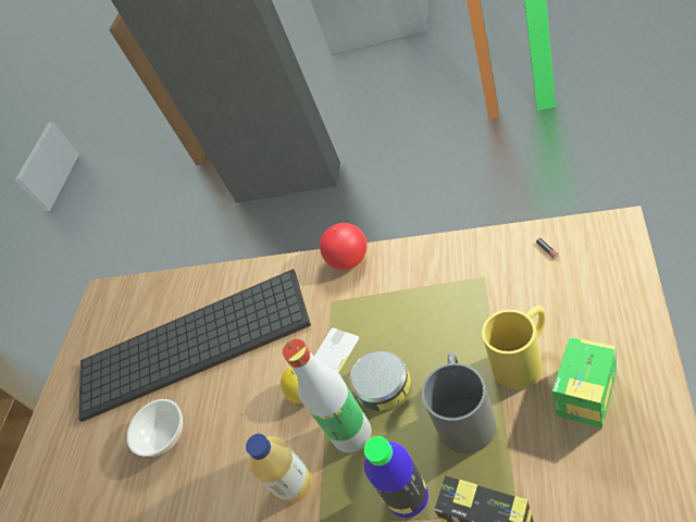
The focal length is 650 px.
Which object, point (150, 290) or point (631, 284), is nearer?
point (631, 284)

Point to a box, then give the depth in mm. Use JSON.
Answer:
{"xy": [585, 382], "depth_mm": 811}

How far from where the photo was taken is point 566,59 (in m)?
2.698

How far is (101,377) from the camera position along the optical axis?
3.722ft

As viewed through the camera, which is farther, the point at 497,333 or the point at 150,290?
the point at 150,290

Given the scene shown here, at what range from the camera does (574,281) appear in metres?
0.987

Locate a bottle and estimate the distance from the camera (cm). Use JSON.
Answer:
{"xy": [278, 468], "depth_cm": 83.0}

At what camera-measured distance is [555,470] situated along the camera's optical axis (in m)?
0.823

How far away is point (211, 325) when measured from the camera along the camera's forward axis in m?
1.129

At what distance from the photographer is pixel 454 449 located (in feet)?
2.859

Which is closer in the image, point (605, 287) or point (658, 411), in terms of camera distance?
point (658, 411)

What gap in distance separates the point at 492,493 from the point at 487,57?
6.648ft

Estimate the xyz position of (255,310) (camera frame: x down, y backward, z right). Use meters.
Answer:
(0.086, -1.123, -0.163)

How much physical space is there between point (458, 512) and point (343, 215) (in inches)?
75.74

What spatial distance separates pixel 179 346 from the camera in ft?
3.679

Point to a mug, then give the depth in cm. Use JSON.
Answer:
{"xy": [457, 400], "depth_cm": 91.5}

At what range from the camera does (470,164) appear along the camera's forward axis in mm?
2482

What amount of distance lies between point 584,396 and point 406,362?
27.1cm

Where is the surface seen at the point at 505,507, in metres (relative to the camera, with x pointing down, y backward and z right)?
(0.239, -0.636, 0.152)

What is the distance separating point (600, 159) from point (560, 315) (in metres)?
1.523
